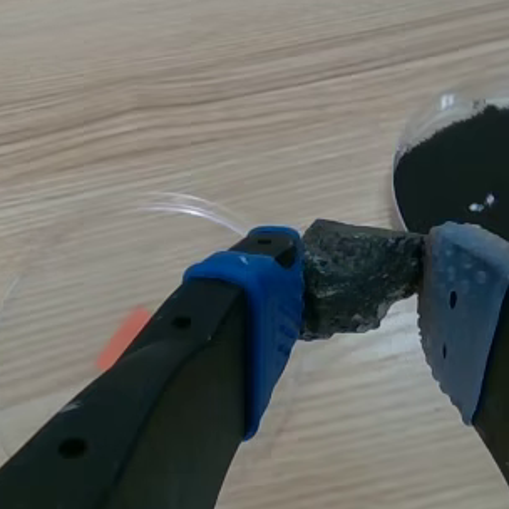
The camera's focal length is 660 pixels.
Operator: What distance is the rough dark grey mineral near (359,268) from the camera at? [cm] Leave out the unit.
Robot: 14.6
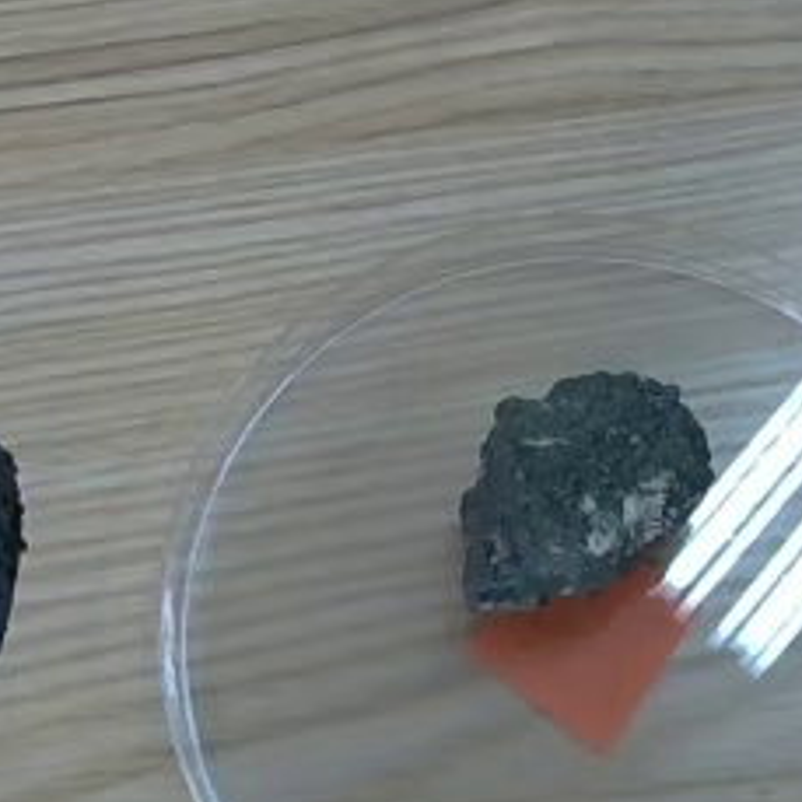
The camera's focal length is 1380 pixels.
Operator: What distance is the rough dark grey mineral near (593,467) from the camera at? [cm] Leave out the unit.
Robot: 15.6
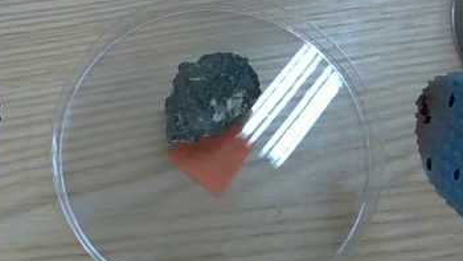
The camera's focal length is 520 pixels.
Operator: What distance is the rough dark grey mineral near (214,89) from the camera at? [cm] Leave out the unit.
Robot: 15.3
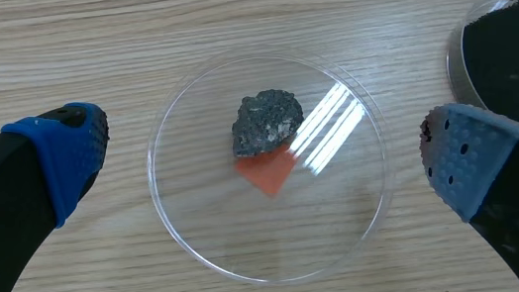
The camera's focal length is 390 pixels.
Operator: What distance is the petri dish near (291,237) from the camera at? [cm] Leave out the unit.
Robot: 14.8
